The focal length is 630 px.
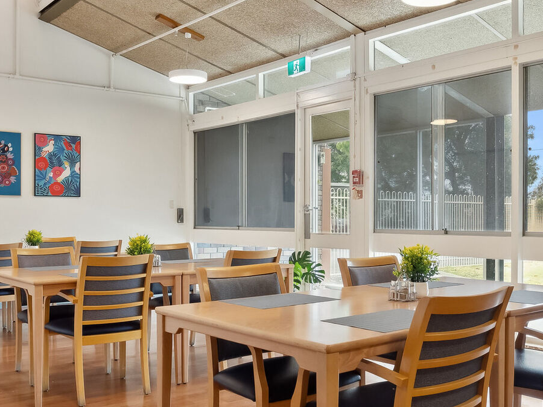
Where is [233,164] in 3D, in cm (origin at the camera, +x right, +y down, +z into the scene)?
(-53, -54, 888)

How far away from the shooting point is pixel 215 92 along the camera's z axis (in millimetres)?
9218

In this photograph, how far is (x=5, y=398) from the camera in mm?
4006

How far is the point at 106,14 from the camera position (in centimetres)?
793

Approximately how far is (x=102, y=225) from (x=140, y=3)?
10.1 ft

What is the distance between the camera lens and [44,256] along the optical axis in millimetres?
5044

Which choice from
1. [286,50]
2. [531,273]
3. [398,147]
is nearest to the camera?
[531,273]

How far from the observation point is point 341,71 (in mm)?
7203

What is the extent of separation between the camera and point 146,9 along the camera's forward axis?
756 centimetres

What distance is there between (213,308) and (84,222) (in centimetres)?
638

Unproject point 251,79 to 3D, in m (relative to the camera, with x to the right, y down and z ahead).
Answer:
(-0.26, -1.65, 8.57)

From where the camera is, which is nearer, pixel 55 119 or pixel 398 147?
pixel 398 147

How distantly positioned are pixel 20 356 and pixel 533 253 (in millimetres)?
4169

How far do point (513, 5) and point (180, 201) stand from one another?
18.5ft

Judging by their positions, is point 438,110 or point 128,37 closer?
point 438,110

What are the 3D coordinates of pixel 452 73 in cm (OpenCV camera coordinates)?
(166, -119, 587)

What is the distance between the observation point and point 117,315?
403 centimetres

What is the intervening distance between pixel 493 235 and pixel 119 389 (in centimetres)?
340

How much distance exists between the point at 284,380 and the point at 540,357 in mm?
1245

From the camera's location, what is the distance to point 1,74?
8.00 metres

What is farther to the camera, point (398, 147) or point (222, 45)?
point (222, 45)

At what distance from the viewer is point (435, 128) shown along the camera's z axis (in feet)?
19.9

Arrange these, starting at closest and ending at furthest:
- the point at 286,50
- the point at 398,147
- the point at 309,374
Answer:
the point at 309,374 < the point at 398,147 < the point at 286,50
